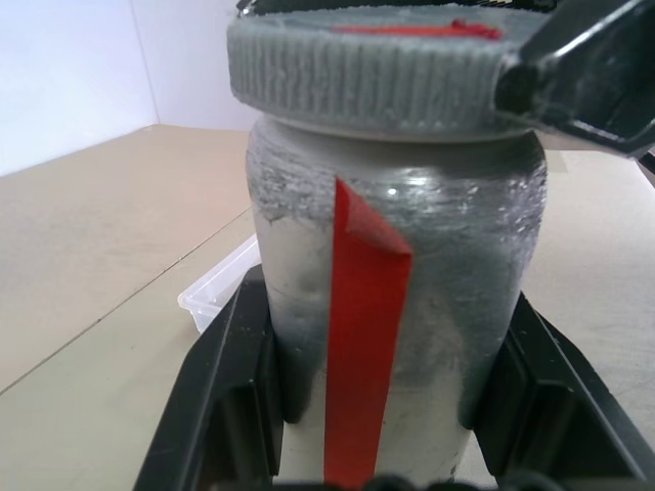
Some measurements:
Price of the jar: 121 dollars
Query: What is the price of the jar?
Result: 121 dollars
Query: Give me the depth of the spot at pixel <450, 392>. Reply in plain English.
Result: About 6.3 centimetres.
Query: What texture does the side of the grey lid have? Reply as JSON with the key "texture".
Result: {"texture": "vertical ridges"}
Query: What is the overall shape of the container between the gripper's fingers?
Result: Roughly cylindrical
Query: Say how far the jar at pixel <430, 307> is from the spot at pixel <266, 431>. Reply in plain English.
Result: Best guess: 3.2 centimetres.
Query: Any idea how far the spot at pixel <388, 412> is from the spot at pixel <564, 340>? Reply in plain English.
Result: About 3.1 centimetres.
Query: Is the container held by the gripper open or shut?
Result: Shut
